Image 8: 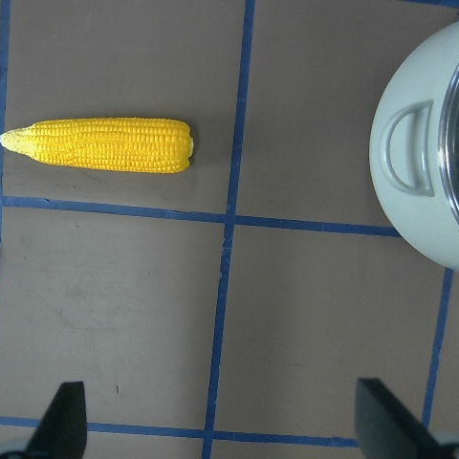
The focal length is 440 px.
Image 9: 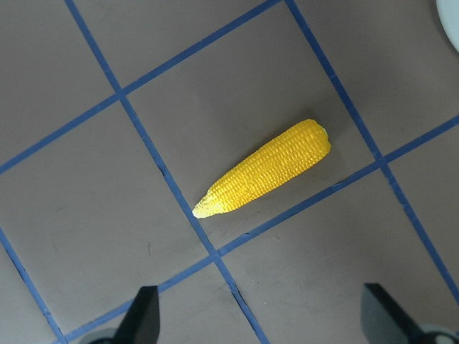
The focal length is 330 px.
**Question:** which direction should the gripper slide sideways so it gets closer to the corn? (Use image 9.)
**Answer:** right

